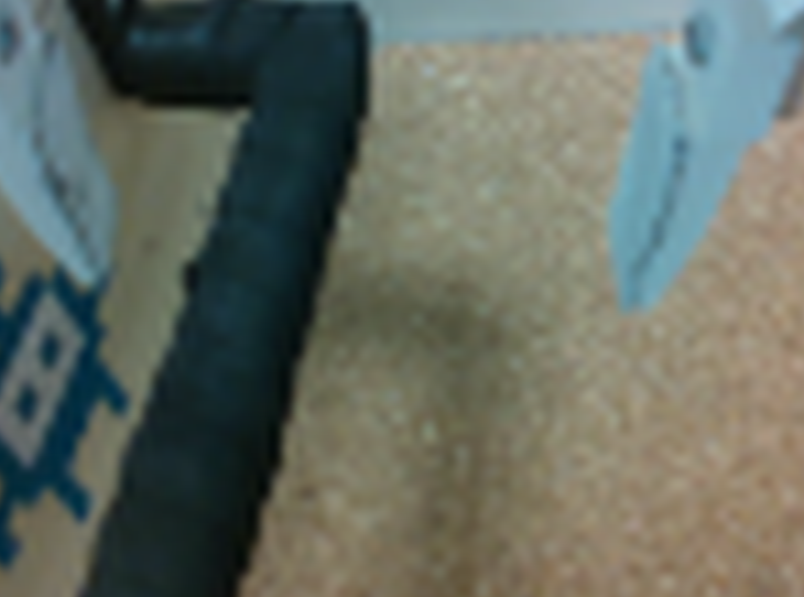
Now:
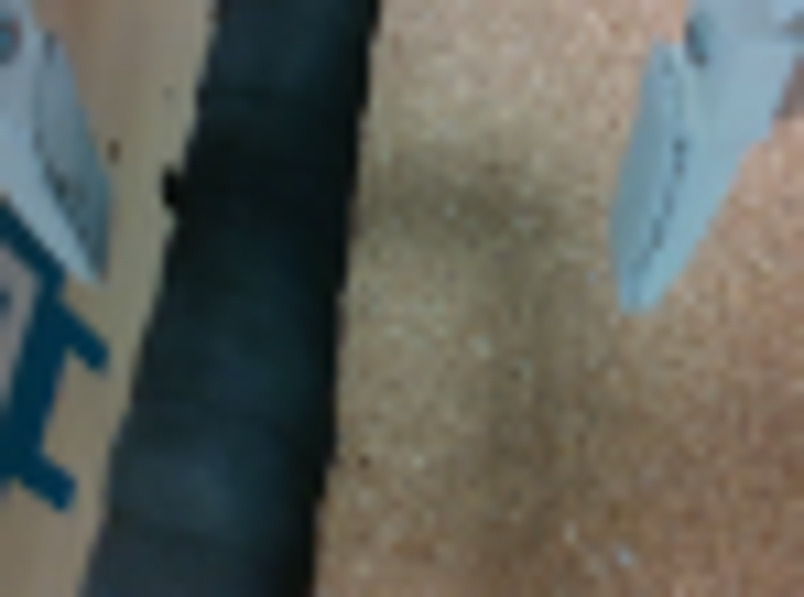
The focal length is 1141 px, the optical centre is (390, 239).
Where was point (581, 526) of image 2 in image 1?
[491, 585]
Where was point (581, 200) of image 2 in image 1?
[524, 320]
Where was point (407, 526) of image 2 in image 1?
[350, 573]
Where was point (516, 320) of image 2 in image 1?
[459, 414]
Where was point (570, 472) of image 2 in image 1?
[487, 541]
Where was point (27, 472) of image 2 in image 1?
[59, 484]
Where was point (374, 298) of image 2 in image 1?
[346, 385]
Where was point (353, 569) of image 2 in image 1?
out of view
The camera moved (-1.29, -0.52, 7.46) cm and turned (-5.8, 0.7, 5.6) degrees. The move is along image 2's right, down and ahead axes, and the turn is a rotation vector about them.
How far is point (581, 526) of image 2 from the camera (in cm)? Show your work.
Same point in image 1: (491, 585)
Lens distortion: small
Corrected for the turn = (491, 585) rotated by (5.8, -0.7, -5.6) degrees = (502, 452)
Shift in x = 502 - 581 = -79 px
Pixels from centre = 502 - 390 = 112 px
Depth = (focal length · move right - pixels from centre · move ahead) / shift = (1141 · (-1.29) - 112 · 7.46) / (-79) = (-1471.89 - 835.52) / (-79) = -2307.41 / (-79) = 29.2 cm
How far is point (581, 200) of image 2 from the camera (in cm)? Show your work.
Same point in image 1: (524, 320)
Lens distortion: small
Corrected for the turn = (524, 320) rotated by (5.8, -0.7, -5.6) degrees = (511, 192)
Shift in x = 511 - 581 = -70 px
Pixels from centre = 511 - 390 = 121 px
Depth = (focal length · move right - pixels from centre · move ahead) / shift = (1141 · (-1.29) - 121 · 7.46) / (-70) = (-1471.89 - 902.66) / (-70) = -2374.55 / (-70) = 33.9 cm
